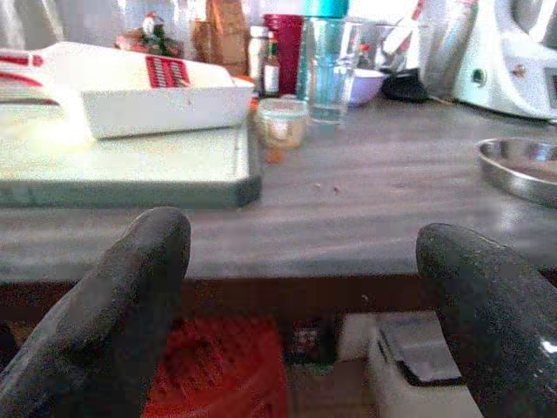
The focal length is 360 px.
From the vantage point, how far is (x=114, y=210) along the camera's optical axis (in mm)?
275

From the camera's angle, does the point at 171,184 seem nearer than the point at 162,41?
Yes

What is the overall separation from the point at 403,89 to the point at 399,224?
59.4 centimetres

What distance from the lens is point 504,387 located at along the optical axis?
2.50 inches

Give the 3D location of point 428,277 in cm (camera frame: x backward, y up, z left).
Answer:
(-9.4, -1.9, -4.0)

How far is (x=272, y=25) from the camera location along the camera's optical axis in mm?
734

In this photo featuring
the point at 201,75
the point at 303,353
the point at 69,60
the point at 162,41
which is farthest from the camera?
the point at 303,353

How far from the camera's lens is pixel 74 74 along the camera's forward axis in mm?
364

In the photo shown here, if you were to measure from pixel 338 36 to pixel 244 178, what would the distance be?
0.30m

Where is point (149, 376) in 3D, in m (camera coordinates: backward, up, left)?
(-0.072, -0.035, 0.027)

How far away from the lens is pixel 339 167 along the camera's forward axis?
0.39 metres

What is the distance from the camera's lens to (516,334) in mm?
61

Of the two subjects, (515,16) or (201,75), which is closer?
(201,75)

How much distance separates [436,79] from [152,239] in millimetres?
924

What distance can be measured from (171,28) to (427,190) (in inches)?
25.33

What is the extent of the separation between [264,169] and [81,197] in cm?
17.3

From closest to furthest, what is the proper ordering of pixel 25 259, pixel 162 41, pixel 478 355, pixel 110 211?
pixel 478 355
pixel 25 259
pixel 110 211
pixel 162 41

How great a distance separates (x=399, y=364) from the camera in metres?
0.73

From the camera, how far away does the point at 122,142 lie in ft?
1.21

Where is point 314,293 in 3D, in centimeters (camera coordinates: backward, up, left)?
(-24.4, -5.9, -2.3)

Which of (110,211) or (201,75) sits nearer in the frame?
(110,211)

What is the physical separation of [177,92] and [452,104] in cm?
64.7

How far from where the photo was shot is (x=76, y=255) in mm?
225
